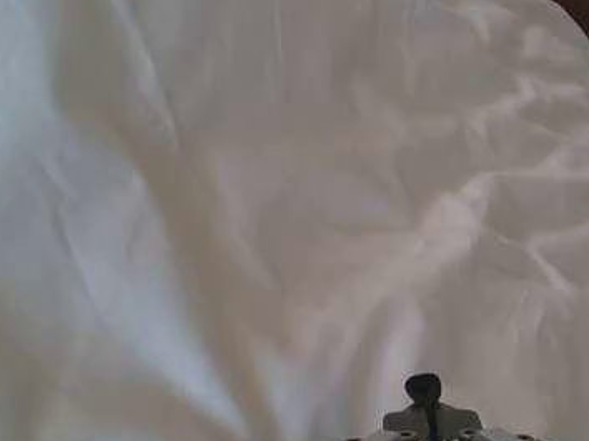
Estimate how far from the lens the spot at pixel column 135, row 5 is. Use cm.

24.4 cm.

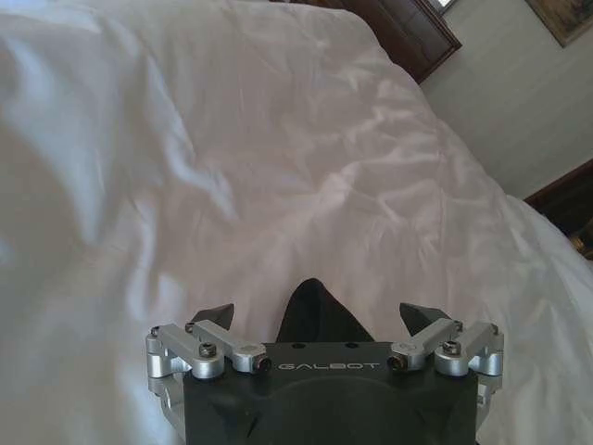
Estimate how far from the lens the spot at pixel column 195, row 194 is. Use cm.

26.4 cm.

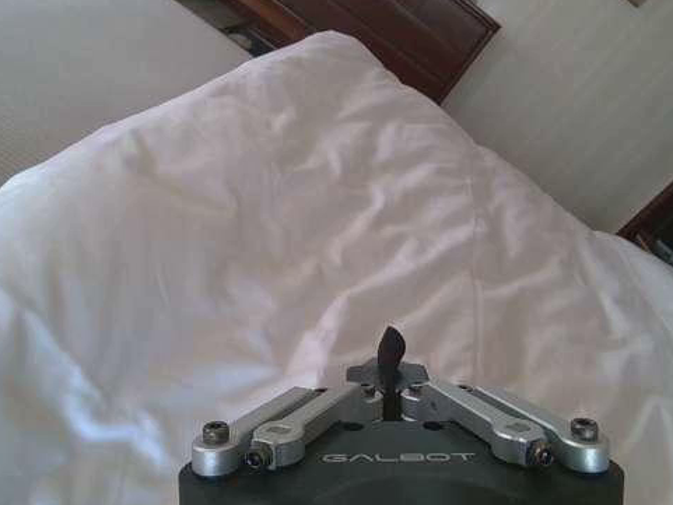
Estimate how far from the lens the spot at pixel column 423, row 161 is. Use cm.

108.8 cm.

